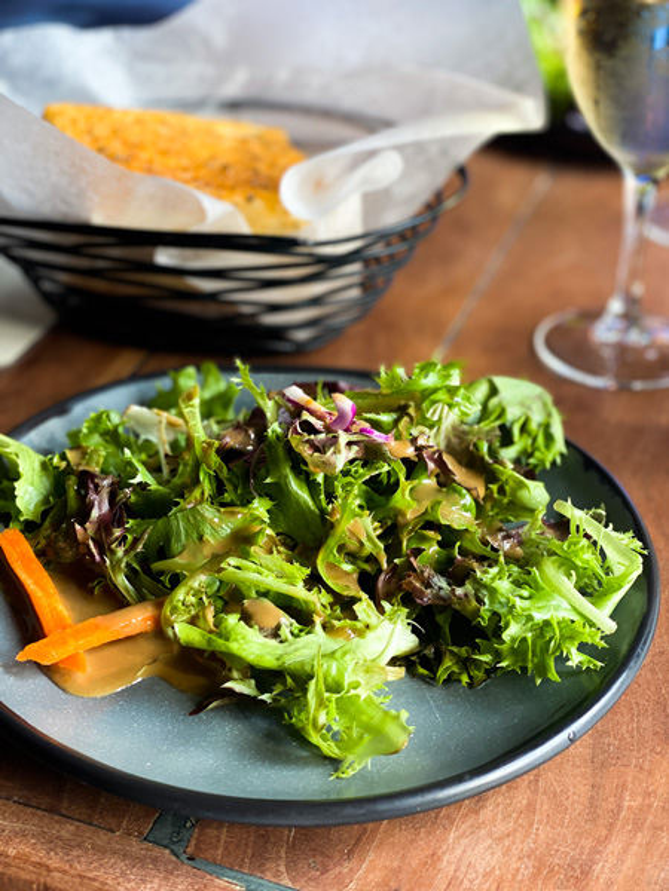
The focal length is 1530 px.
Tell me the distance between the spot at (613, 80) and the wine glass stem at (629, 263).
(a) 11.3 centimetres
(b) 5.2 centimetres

a

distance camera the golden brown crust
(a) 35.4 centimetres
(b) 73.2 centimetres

b

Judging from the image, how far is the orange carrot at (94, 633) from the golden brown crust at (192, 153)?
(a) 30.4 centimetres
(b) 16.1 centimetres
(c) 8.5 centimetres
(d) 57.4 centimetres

a

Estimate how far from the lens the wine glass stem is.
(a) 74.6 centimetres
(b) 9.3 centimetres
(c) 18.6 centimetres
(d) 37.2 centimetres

a

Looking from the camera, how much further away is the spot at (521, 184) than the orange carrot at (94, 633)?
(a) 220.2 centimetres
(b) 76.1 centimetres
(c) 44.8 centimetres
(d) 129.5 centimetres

c

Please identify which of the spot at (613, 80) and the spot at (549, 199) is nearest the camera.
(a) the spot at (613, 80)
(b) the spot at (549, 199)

a

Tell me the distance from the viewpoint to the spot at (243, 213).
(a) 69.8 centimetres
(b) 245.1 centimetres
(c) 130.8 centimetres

a

